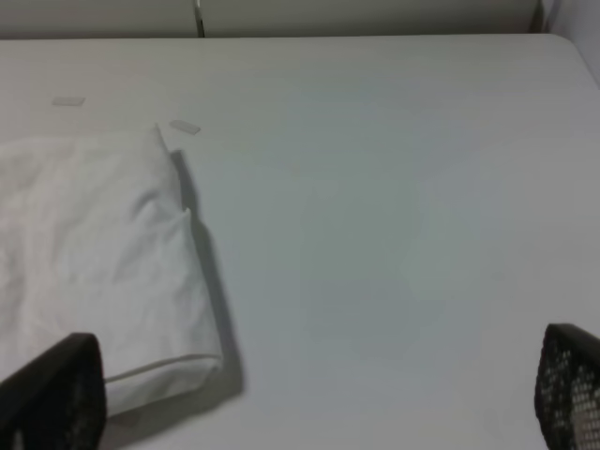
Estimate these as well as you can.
<question>Is the fingertip distance to the shirt at (94, 253) shorter than 70 centimeters?
A: Yes
B: No</question>
<answer>A</answer>
